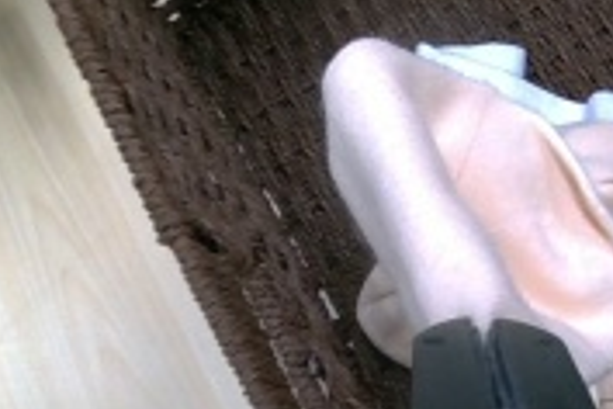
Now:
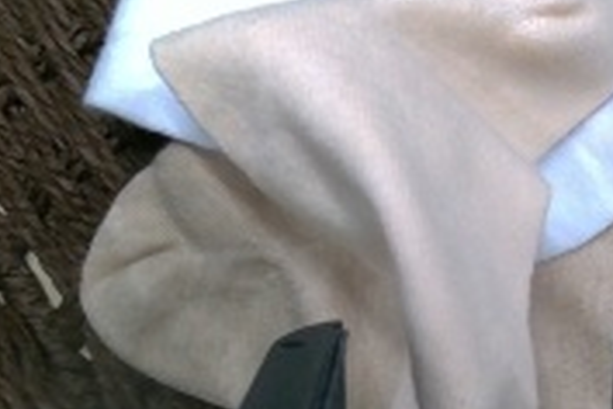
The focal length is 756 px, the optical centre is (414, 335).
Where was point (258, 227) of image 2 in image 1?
hidden
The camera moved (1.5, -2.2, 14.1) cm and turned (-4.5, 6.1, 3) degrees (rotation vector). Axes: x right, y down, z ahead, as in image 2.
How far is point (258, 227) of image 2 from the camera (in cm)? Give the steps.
Match in image 1: hidden, so can't triangulate
Depth ≈ 16.0 cm
